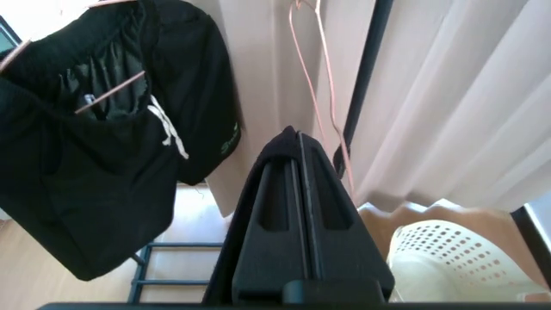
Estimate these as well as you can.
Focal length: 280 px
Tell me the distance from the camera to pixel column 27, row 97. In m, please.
0.360
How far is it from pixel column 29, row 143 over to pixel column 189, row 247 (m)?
1.008
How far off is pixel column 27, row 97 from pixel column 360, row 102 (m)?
0.467
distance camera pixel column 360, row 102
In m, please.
0.441
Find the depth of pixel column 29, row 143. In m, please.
0.398
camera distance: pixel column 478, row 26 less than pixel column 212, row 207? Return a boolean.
True
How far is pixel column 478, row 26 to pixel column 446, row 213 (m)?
0.997
